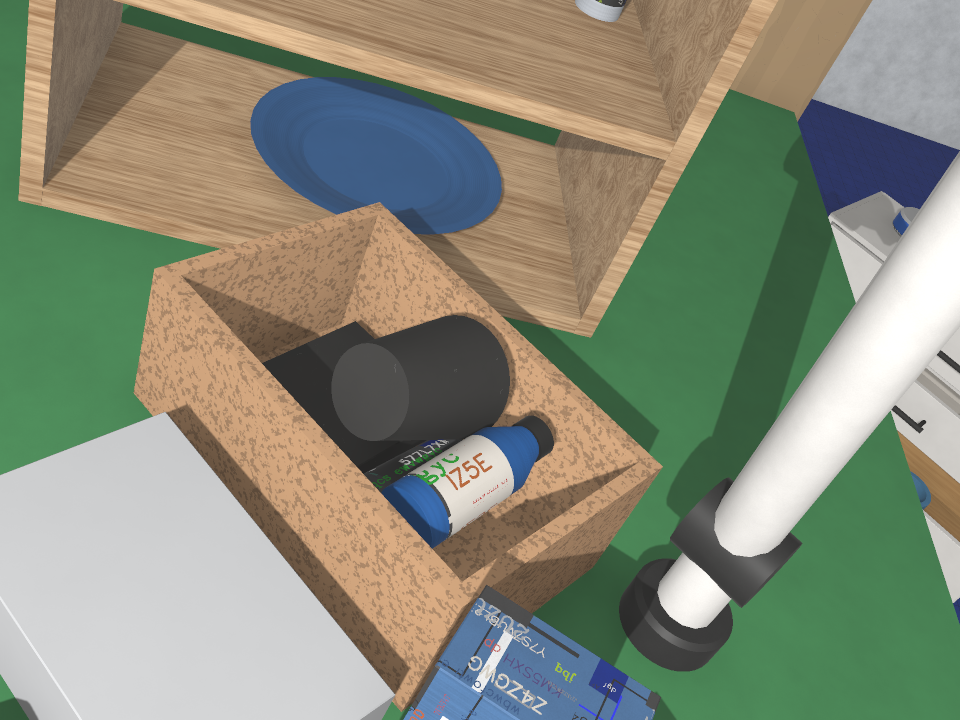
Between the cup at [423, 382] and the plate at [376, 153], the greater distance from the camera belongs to the plate.
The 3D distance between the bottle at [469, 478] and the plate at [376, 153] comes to 0.487 m.
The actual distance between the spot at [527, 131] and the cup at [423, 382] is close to 0.647 m.
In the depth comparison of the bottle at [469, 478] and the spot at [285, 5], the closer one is the bottle at [469, 478].
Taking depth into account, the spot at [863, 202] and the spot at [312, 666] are 1.747 m apart.
